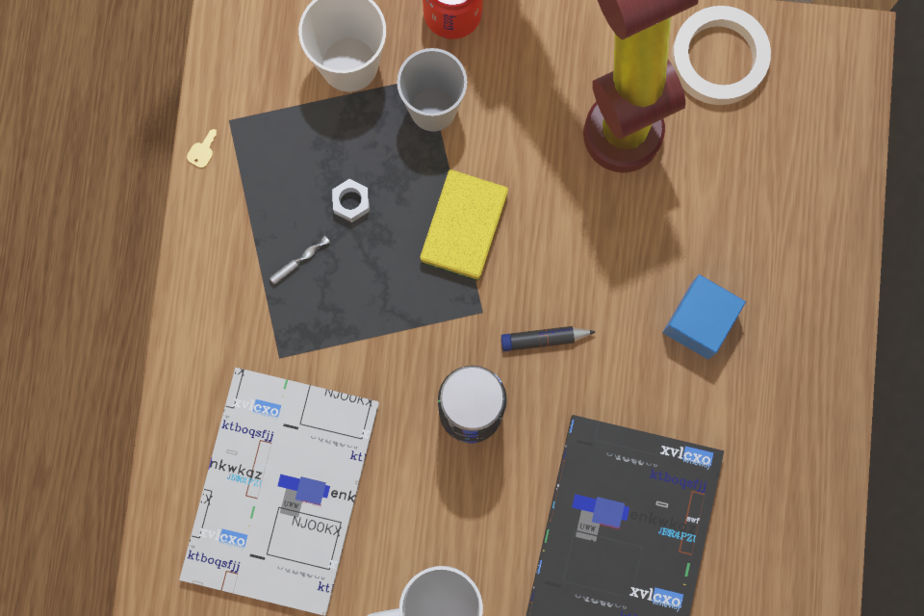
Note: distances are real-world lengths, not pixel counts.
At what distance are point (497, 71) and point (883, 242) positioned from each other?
467 millimetres

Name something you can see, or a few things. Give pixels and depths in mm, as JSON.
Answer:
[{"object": "nut", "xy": [347, 189], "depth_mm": 1715}]

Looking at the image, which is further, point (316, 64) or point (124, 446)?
point (124, 446)

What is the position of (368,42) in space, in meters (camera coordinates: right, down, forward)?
(-0.105, -0.296, 1.745)

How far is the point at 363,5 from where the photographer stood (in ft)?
5.463

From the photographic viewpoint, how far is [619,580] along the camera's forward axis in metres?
1.643

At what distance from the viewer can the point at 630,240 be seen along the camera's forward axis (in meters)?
1.723

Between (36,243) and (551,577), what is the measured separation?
3.754 ft

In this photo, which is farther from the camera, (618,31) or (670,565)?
(670,565)

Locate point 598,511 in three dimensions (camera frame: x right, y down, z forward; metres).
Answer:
(0.144, 0.216, 1.654)

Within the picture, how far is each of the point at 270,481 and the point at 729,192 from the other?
23.37 inches

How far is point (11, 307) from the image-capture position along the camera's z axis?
2399mm

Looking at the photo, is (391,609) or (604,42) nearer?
(391,609)

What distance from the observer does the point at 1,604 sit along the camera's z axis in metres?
2.329

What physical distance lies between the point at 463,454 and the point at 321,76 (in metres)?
0.452

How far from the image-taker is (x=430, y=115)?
64.59 inches

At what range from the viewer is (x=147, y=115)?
2448 millimetres

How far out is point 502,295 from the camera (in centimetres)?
171.3
